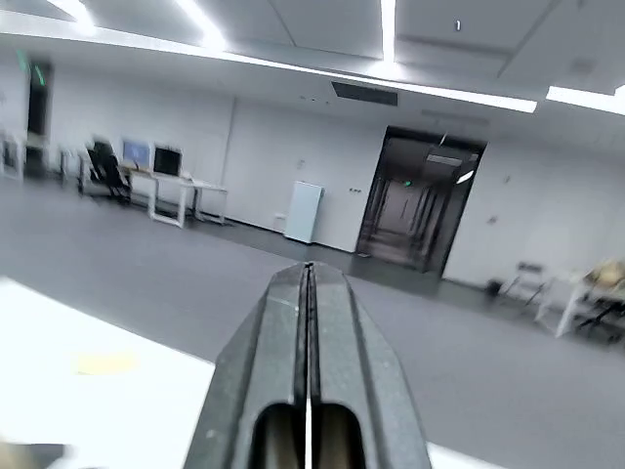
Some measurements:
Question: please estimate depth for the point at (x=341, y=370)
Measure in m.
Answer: 0.062

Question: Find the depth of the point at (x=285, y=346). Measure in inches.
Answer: 2.6

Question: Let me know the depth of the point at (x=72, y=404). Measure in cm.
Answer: 35.2

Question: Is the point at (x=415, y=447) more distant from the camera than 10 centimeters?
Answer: Nope.

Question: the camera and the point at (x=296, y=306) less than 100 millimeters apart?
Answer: Yep.

